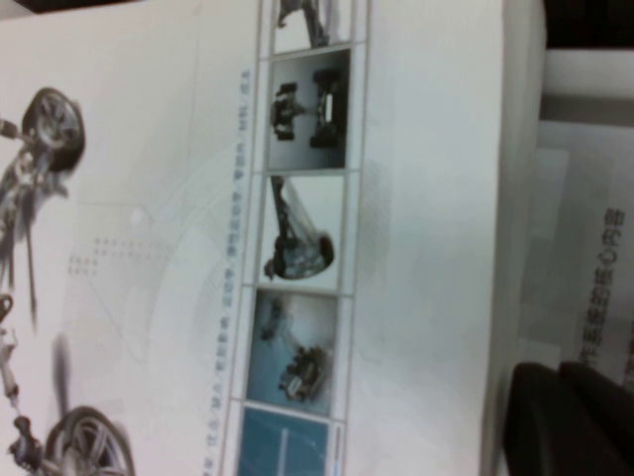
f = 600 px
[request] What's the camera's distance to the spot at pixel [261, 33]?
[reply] 5.3 inches
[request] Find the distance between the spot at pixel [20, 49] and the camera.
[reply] 6.8 inches
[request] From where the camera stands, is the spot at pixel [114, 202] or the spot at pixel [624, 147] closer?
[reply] The spot at pixel [624, 147]
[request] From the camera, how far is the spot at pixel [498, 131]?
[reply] 4.3 inches
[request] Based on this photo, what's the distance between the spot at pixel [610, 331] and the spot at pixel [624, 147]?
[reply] 1.4 inches
